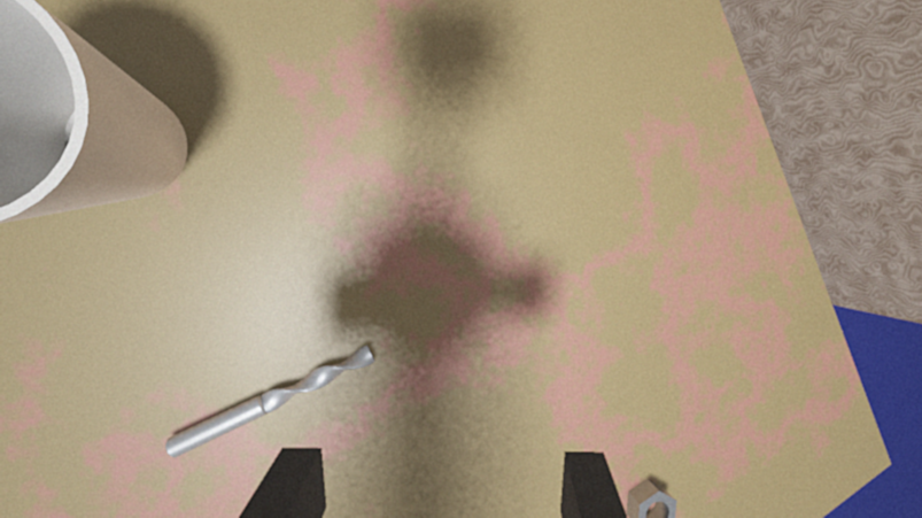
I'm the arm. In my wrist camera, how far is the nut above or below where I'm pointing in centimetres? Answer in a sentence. In the tool frame, the up-or-down offset from the tool line to the nut is 11.8 centimeters down.
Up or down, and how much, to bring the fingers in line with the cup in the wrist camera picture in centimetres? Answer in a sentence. From the hand camera's perspective, the cup is offset from the gripper centerline by 10.3 centimeters up.
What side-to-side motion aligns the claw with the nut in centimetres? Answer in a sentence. The left-right offset of the nut with respect to the end effector is 11.2 centimeters right.
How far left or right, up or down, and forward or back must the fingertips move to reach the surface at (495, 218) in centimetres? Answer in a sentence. Relative to the jaws and in their own frame, the surface at (495, 218) is 1.8 centimeters right, 5.0 centimeters up and 13.8 centimeters forward.
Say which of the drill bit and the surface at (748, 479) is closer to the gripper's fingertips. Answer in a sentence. Of the drill bit and the surface at (748, 479), the one with less distance to the fingertips is the drill bit.
